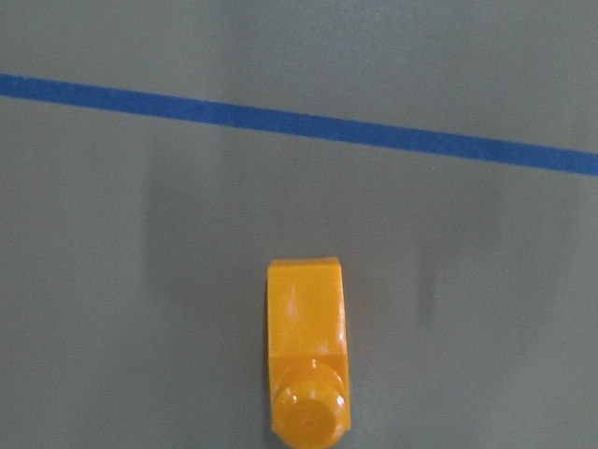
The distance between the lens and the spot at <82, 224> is 20.2 cm.
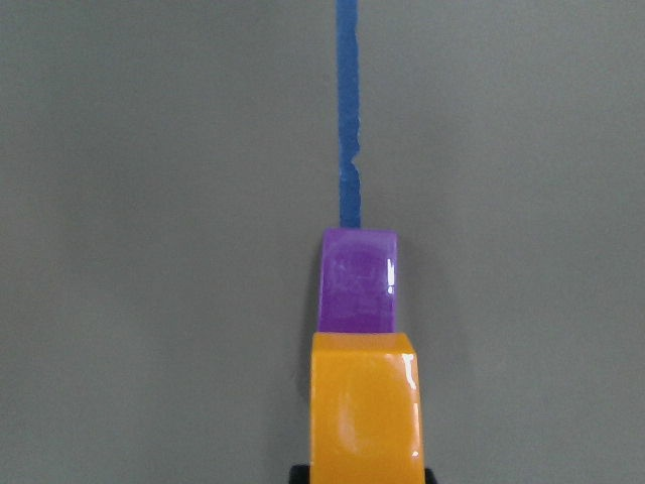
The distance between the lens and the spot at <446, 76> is 21.0 cm.
